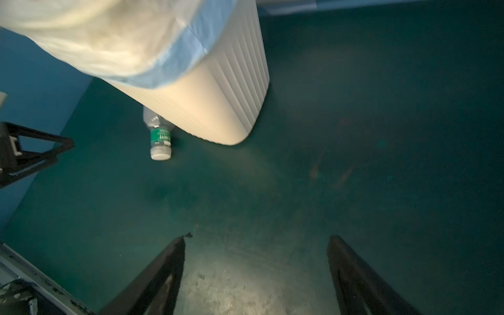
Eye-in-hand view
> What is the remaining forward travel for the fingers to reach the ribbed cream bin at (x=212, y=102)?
About 17.1 cm
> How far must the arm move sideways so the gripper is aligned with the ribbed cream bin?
5.0 cm left
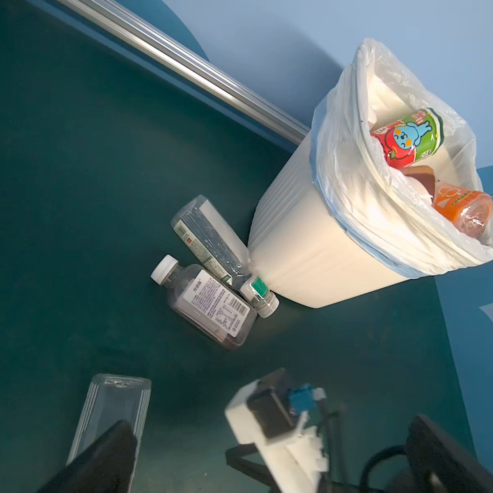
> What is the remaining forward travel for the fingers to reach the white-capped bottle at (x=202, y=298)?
About 26.5 cm
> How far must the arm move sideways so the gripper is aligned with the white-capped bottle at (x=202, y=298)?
8.9 cm left
